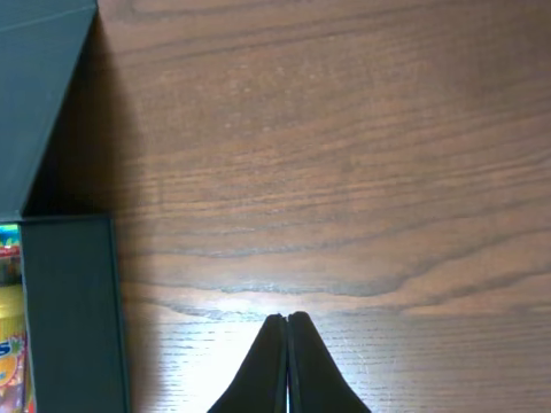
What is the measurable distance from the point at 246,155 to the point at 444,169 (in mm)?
133

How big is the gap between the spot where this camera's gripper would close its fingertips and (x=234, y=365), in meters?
0.20

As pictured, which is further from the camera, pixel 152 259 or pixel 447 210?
pixel 152 259

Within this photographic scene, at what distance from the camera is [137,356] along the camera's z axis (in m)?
0.29

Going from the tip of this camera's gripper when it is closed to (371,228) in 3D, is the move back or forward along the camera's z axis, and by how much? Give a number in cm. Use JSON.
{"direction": "forward", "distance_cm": 15.2}

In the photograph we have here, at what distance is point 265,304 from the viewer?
10.50 inches

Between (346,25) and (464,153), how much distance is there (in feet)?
0.38

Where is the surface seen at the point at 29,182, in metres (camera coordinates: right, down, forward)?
(-0.149, -0.014, 0.226)

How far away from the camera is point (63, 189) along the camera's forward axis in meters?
0.31

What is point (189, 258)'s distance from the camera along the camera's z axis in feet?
0.92

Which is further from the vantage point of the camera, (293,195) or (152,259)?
(152,259)

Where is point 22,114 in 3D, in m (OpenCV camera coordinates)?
(-0.175, -0.064, 0.258)

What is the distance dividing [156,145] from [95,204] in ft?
0.24

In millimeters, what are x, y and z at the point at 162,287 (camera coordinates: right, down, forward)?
(-87, 62, 288)

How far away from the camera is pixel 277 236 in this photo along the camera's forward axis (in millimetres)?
263

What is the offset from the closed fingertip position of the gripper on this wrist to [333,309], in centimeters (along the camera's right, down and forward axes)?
(3.8, 3.6, 15.9)

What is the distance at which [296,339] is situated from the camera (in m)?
0.08

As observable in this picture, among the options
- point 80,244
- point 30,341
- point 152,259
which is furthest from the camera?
point 152,259

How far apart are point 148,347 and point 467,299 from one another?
0.767 feet

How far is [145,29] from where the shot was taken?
11.27 inches

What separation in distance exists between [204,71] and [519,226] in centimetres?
23.6

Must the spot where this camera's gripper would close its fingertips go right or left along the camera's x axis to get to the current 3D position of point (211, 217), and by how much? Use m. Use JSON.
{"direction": "left", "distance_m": 0.048}

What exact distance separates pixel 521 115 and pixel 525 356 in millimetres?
148

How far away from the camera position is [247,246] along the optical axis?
0.27 meters

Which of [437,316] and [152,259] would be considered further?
[152,259]

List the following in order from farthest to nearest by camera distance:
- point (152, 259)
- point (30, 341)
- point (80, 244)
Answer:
1. point (152, 259)
2. point (80, 244)
3. point (30, 341)

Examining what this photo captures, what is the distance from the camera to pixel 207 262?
0.28m
